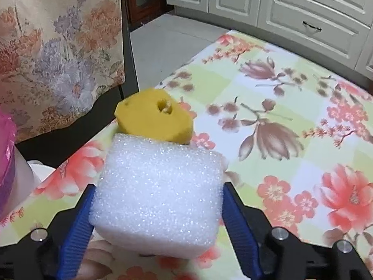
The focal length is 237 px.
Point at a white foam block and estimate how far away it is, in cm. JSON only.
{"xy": [161, 196], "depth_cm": 10.7}
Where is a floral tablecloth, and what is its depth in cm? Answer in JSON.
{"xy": [333, 177], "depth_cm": 17.9}
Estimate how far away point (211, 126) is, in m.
0.23
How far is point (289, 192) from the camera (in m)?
0.18
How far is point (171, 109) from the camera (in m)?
0.21
